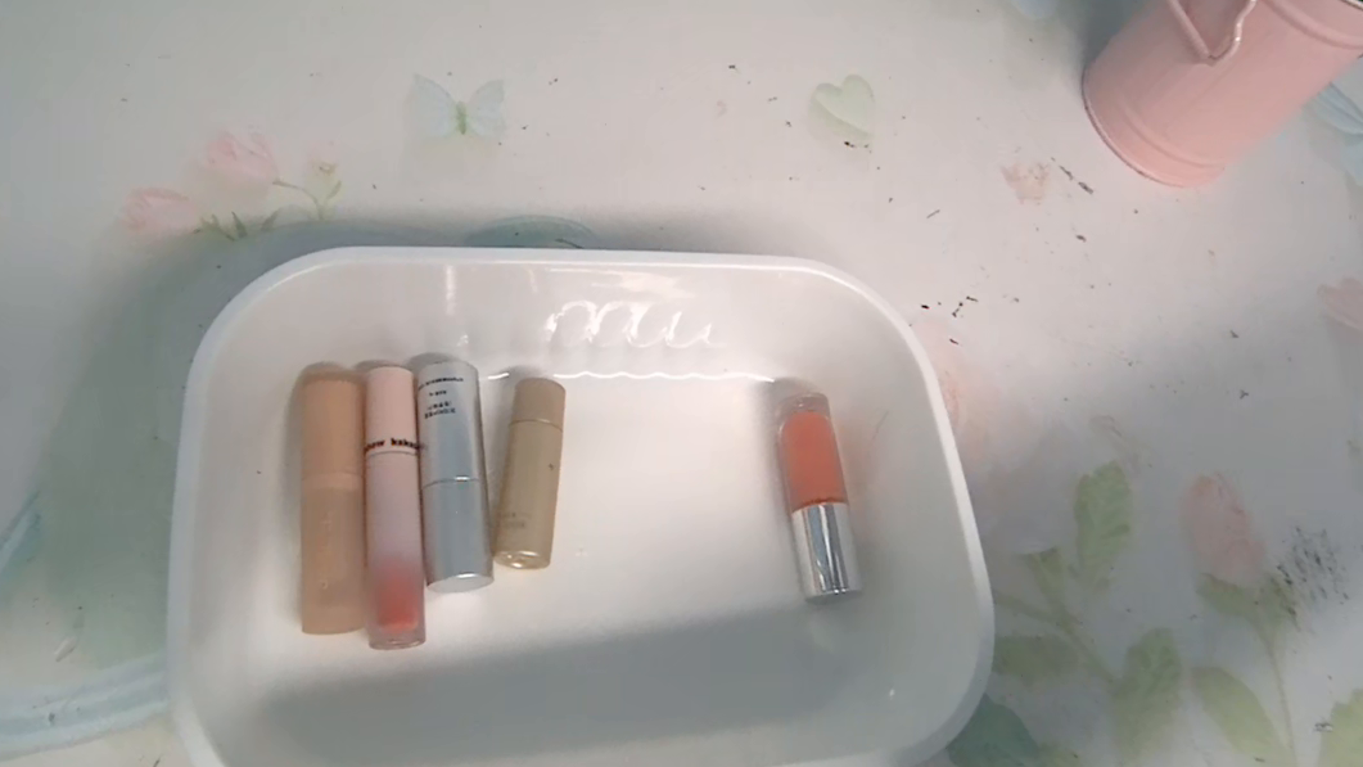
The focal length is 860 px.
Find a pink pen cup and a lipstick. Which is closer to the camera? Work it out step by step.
Pink pen cup: pixel (1248, 32), depth ≈ 39.3 cm
Lipstick: pixel (811, 445), depth ≈ 34.1 cm
Comparison: 34.1 < 39.3
Closer: lipstick
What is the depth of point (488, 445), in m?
0.33
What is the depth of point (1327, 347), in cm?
45.4
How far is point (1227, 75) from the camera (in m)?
0.41
